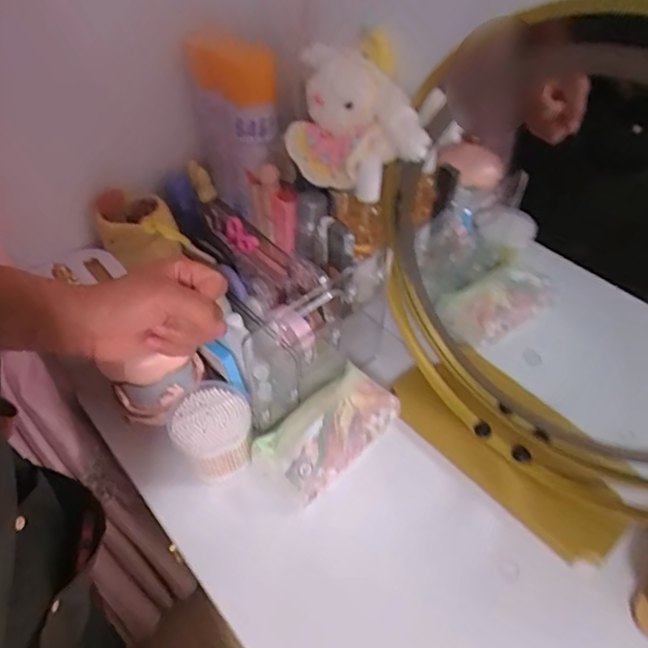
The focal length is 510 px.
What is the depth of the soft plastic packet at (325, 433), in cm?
60.9
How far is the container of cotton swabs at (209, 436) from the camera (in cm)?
60.4
